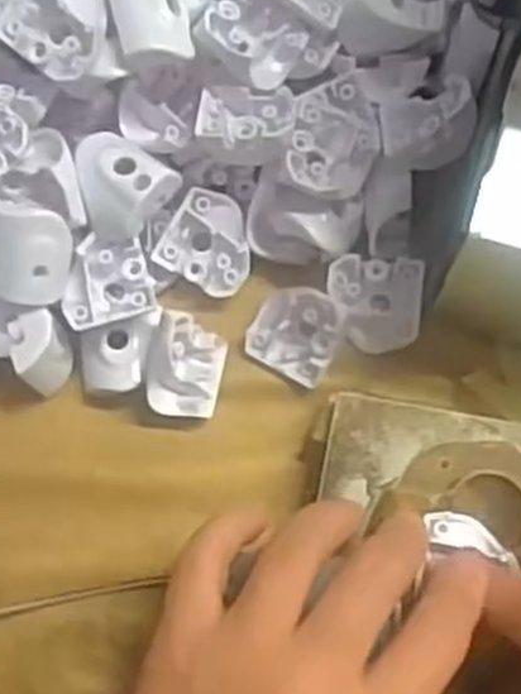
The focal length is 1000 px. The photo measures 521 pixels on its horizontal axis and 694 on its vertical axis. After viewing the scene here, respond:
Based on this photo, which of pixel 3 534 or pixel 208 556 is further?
pixel 3 534

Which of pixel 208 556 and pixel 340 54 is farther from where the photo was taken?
pixel 340 54

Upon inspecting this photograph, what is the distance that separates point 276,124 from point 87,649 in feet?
0.605

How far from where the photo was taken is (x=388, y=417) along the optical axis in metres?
0.323

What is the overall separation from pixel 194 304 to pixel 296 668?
0.151 meters

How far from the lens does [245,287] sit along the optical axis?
0.359m

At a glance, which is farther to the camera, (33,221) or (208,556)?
(33,221)

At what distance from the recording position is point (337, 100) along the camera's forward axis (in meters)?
0.346

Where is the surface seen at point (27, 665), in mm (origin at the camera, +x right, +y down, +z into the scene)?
(-77, 106, 321)

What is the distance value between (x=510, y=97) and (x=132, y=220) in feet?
0.395

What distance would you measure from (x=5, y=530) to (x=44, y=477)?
0.022 meters

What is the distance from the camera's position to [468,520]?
1.009 ft

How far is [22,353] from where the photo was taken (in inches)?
12.73

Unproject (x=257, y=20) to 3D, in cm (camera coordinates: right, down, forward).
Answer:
(-0.1, -10.9, 34.5)

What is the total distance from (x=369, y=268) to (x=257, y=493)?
88mm

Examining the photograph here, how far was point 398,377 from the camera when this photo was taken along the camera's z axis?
1.140 ft

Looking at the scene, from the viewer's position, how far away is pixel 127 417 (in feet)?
1.138

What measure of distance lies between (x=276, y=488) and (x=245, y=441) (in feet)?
0.064

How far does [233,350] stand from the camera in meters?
0.350

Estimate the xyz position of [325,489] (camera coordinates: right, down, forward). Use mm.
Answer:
(21, 46, 315)

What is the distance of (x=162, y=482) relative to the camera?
342mm

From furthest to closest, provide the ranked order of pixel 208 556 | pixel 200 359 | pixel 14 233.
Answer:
1. pixel 200 359
2. pixel 14 233
3. pixel 208 556

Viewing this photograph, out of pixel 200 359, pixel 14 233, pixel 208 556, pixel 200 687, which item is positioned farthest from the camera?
pixel 200 359
